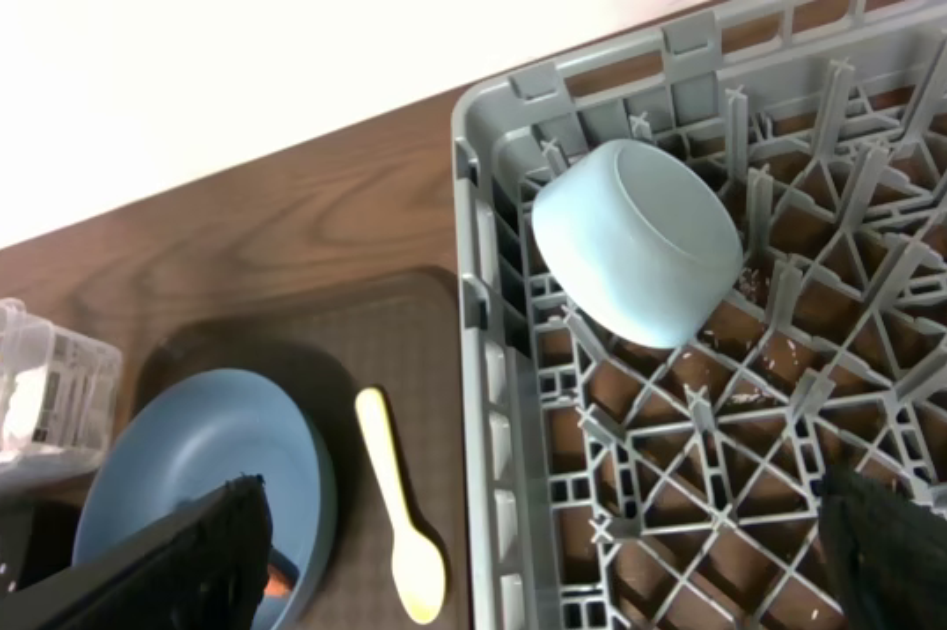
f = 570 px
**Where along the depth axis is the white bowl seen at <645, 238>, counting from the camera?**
The depth is 0.281 m.

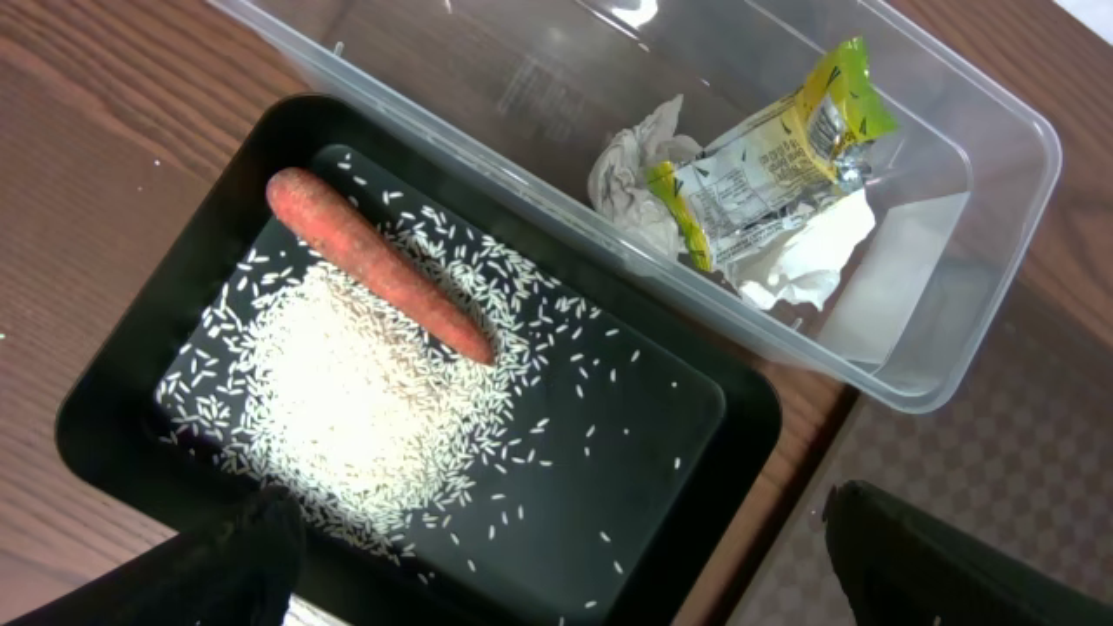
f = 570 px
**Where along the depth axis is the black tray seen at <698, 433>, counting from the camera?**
The depth is 0.302 m.

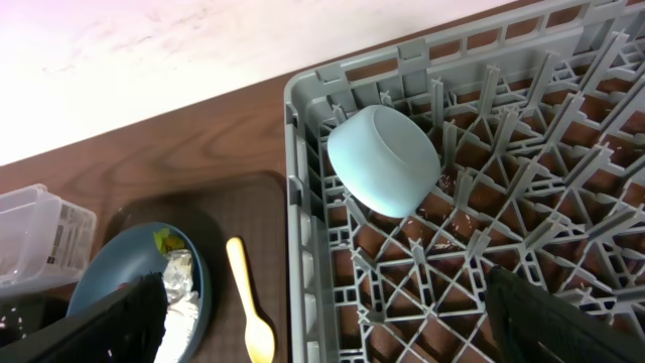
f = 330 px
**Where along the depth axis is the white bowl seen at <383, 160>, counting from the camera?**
The depth is 0.299 m.

